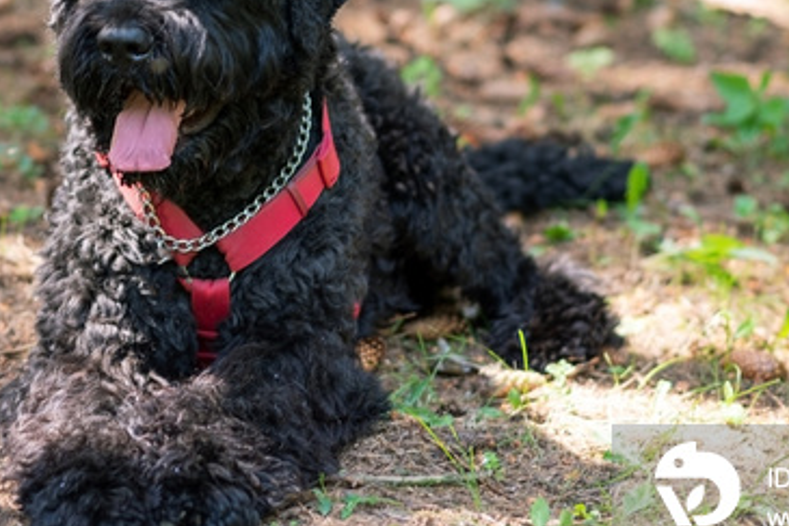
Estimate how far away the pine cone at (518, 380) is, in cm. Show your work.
Opposite edges: (480, 373), (548, 381)
Real size ≈ 21.4 cm
Size in pixels = √((548 − 480)² + (381 − 373)²) = 68 px
Focal length ≈ 1410 px
Distance from the camera = focal length × real size / size in pixels = 1410 × 21.4 / 68 = 443.7 cm
